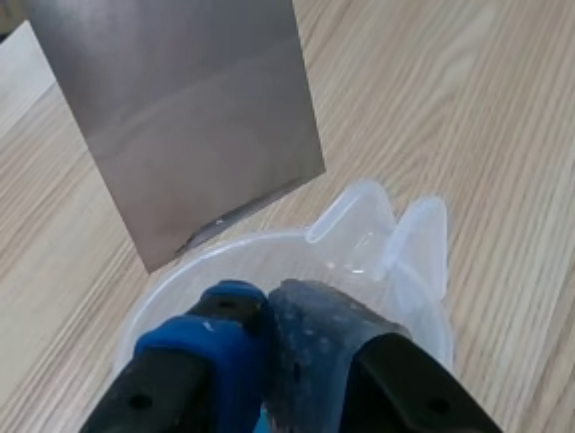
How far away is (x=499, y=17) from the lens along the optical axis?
0.484 meters

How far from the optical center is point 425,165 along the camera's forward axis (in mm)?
398

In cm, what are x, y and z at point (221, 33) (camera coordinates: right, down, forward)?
(-1.1, -3.0, 13.4)

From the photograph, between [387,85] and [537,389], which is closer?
[537,389]

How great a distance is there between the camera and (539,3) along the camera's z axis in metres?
0.487

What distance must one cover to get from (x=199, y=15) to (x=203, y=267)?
12.6 cm

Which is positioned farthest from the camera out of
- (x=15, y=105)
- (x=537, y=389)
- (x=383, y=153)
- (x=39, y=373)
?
(x=15, y=105)

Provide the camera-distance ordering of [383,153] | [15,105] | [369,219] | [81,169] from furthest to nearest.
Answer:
[15,105] > [81,169] > [383,153] > [369,219]

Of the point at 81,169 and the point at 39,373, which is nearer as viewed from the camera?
the point at 39,373

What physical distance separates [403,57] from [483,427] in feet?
1.309

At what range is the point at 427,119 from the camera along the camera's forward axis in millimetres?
424

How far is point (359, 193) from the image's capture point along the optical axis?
261 millimetres

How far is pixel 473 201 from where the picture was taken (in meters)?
0.374

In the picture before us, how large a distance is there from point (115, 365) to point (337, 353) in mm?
246

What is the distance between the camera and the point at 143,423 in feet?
0.274

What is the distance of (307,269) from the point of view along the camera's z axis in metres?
0.250

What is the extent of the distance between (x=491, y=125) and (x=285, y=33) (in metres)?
0.292

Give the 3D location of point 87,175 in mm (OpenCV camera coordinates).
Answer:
(-112, -23, 436)

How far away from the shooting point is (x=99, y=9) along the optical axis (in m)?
0.124

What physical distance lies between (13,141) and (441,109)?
9.81 inches

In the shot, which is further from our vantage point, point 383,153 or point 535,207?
point 383,153

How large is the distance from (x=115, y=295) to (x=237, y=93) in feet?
0.793

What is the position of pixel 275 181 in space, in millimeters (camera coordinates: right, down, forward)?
(-3, -6, 153)
